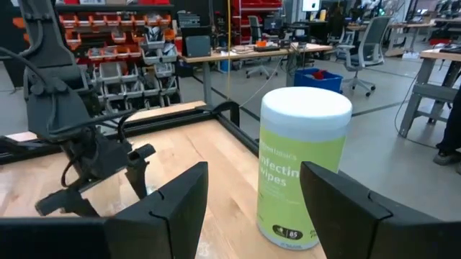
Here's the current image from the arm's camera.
What is the current distance between the fingertips and the white lid, in inches? A rough figure will do.
7
